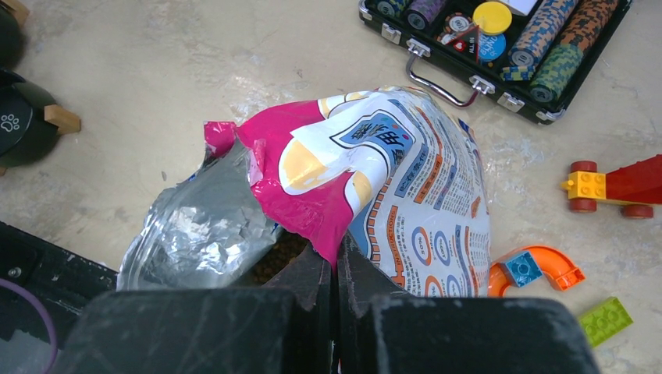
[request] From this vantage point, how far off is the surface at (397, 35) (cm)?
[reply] 44.8
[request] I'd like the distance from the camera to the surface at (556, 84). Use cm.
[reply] 40.9
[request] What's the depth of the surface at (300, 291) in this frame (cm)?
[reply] 7.9
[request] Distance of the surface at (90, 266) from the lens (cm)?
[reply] 44.8
